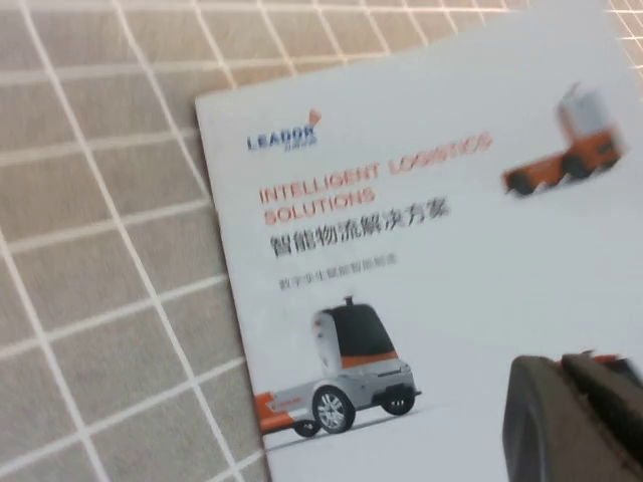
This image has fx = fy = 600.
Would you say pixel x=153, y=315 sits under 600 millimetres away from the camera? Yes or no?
Yes.

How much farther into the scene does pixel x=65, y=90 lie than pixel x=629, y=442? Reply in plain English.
Estimated 217 millimetres.

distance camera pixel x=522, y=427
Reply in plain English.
Close to 102 millimetres.

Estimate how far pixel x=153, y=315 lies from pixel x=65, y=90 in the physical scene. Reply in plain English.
~122 millimetres

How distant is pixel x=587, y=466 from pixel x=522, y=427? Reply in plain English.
Close to 27 millimetres.

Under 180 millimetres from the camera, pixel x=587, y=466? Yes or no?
Yes.

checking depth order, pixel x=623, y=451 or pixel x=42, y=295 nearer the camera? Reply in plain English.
Pixel x=623, y=451 is nearer.

